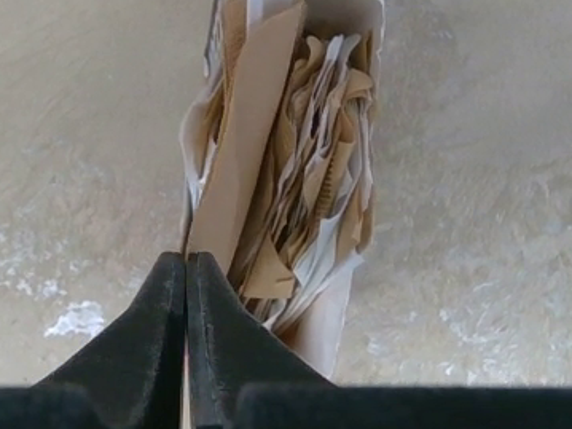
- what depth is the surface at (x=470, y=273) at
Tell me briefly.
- In camera coordinates, the surface at (x=470, y=273) has a depth of 35.6 centimeters.
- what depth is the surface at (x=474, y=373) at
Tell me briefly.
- In camera coordinates, the surface at (x=474, y=373) has a depth of 35.3 centimeters.
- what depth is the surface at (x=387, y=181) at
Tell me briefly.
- In camera coordinates, the surface at (x=387, y=181) has a depth of 35.8 centimeters.
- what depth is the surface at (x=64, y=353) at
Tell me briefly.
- In camera coordinates, the surface at (x=64, y=353) has a depth of 35.4 centimeters.
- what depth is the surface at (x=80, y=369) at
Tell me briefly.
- In camera coordinates, the surface at (x=80, y=369) has a depth of 8.2 centimeters.
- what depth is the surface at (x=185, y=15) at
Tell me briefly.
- In camera coordinates, the surface at (x=185, y=15) has a depth of 36.2 centimeters.
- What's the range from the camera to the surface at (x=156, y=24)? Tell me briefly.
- From the lens, the surface at (x=156, y=24) is about 36.2 centimeters away.
